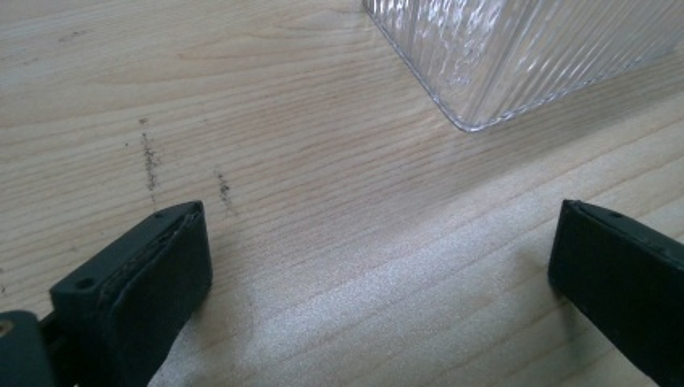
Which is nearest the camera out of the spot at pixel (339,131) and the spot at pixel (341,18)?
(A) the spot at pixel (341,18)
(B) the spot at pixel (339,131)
(B)

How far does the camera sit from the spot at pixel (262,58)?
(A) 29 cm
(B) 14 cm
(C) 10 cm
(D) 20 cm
(B)

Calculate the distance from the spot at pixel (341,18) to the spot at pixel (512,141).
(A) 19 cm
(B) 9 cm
(B)

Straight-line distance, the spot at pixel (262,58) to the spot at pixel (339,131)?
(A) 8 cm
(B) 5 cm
(B)

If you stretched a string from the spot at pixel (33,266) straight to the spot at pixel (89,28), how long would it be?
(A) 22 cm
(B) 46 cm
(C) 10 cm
(C)

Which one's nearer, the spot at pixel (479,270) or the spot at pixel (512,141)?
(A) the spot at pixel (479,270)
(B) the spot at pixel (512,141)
(A)

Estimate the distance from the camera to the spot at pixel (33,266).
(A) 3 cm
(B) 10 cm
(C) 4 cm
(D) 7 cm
(B)

